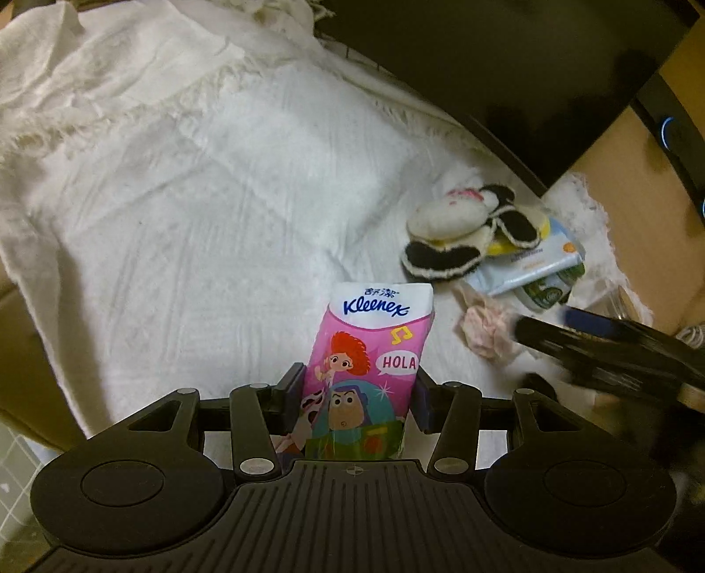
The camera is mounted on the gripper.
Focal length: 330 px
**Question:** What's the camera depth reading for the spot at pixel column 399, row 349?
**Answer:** Approx. 12.5 centimetres.

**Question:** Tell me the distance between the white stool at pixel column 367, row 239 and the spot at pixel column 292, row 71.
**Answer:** I can't answer that: there isn't a white stool in the photo.

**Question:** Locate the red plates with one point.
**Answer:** I'd need a view that shows the red plates, and this one doesn't.

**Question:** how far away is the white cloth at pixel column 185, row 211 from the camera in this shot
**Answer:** Approx. 18.3 centimetres.

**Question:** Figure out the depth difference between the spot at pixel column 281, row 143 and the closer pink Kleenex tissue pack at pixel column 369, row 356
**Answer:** Approx. 11.9 centimetres.

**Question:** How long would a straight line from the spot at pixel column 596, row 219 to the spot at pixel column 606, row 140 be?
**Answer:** Approx. 13.3 centimetres.

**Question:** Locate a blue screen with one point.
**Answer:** No blue screen in view, so I can't say.

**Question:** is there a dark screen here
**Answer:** Yes.

